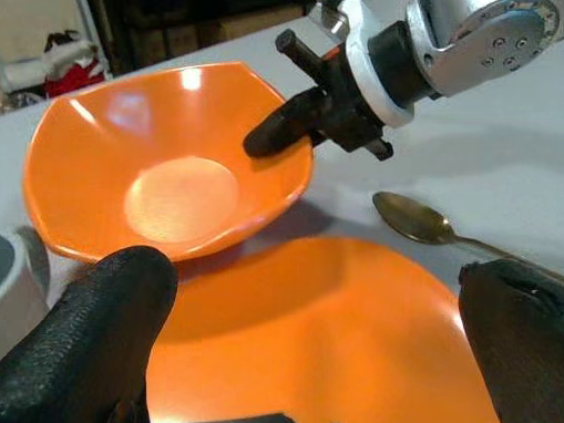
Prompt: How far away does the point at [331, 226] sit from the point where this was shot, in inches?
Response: 13.4

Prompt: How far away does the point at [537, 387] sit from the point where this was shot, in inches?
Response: 2.9

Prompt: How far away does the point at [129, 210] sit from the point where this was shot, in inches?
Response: 13.3

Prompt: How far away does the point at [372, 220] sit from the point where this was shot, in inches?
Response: 13.5

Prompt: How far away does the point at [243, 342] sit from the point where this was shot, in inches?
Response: 9.8

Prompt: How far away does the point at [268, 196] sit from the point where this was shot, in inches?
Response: 12.4

